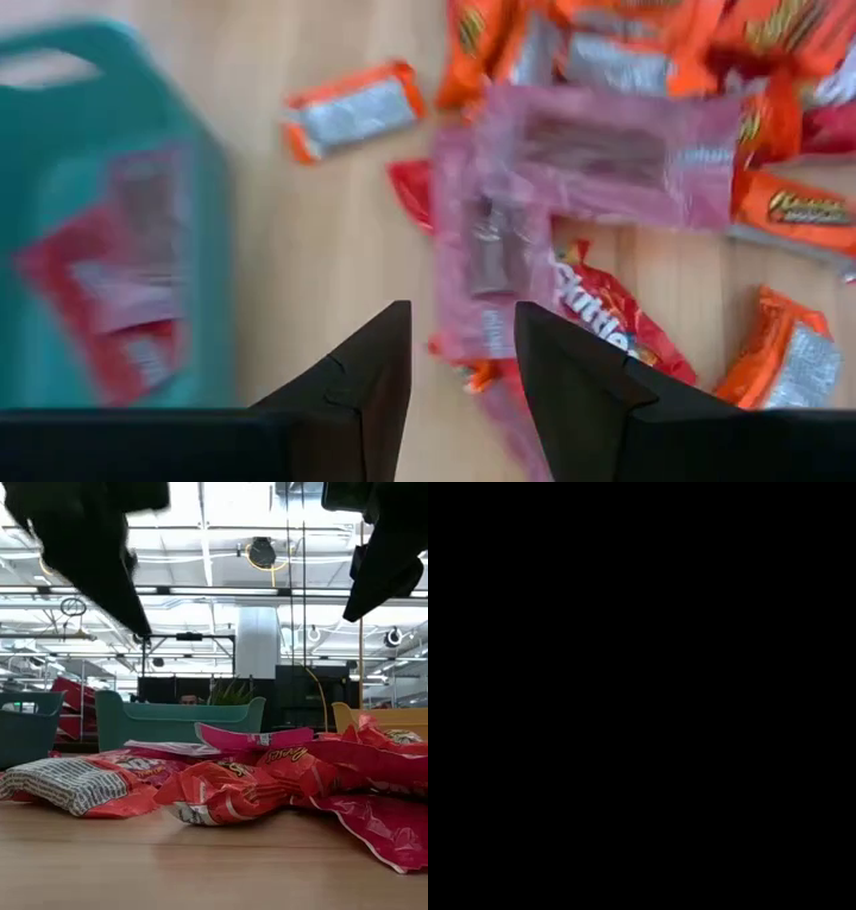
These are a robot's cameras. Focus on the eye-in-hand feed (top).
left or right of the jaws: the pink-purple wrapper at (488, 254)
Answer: Right, no doubt.
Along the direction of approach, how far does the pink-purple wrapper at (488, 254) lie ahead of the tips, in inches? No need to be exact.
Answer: 3in more.
